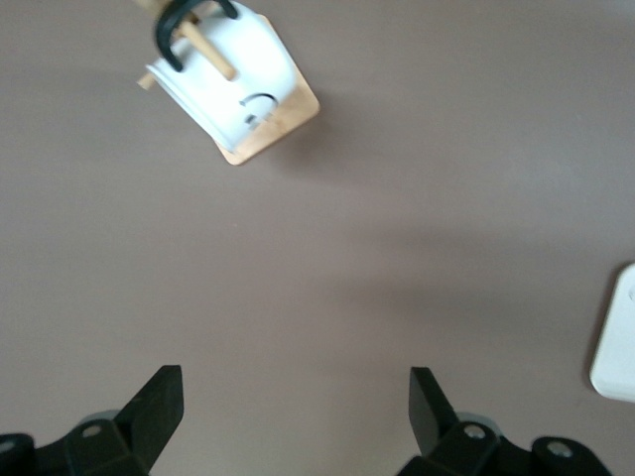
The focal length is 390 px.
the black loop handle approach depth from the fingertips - 11.1 centimetres
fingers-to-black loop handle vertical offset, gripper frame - Up by 20.5 centimetres
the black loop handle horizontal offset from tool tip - Left by 8.8 centimetres
